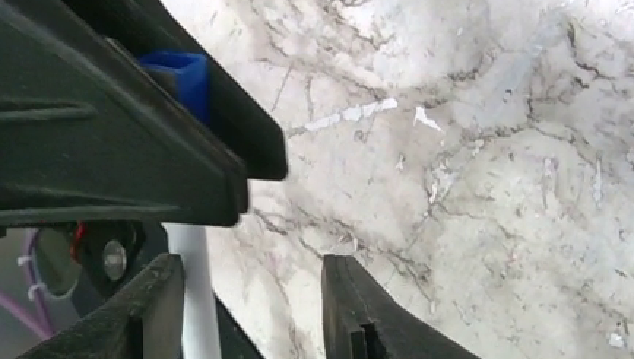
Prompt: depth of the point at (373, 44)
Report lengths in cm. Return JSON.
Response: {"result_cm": 34}

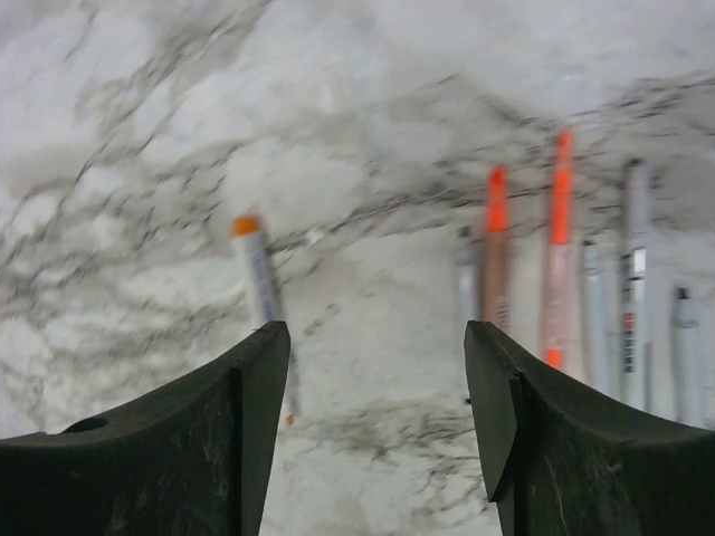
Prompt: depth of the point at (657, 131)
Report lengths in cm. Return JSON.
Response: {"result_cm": 18}

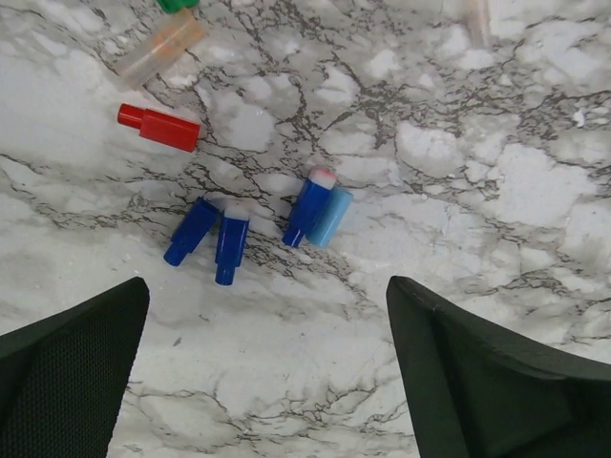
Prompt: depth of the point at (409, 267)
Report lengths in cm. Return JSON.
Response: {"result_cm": 23}

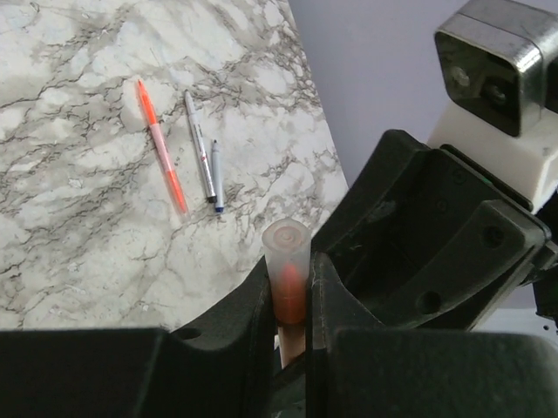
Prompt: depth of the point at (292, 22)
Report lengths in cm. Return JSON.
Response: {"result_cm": 67}

